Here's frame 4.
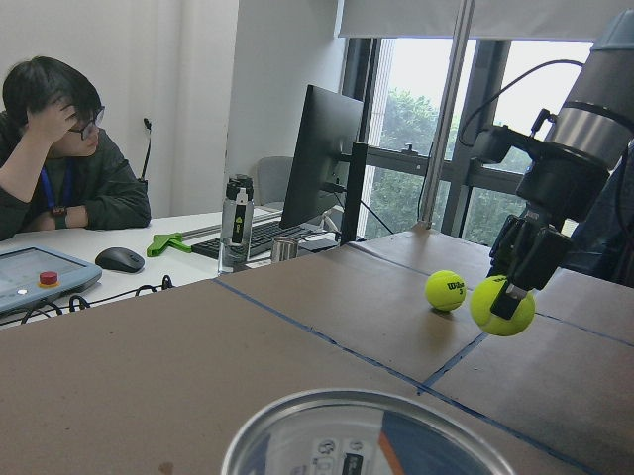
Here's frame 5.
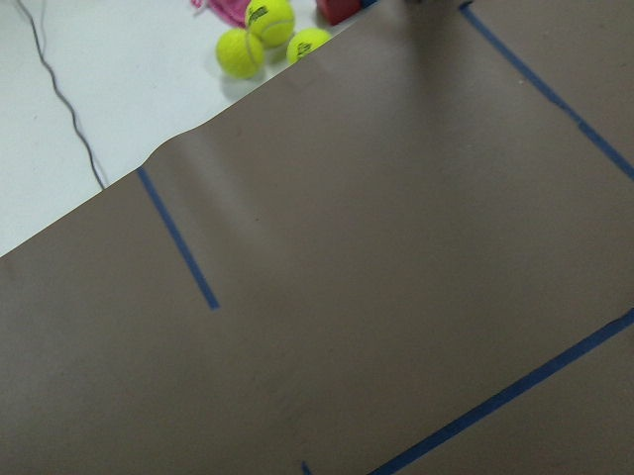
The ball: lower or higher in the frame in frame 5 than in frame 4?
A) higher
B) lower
A)
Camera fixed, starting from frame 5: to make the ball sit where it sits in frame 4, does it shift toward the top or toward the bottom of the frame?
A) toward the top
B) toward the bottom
B)
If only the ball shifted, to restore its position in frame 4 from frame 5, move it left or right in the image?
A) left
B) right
B)
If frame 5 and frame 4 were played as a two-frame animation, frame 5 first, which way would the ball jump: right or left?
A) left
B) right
B)
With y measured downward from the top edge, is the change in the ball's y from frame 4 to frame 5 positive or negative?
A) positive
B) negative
B)
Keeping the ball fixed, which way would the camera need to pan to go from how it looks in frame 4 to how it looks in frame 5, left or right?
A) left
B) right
B)
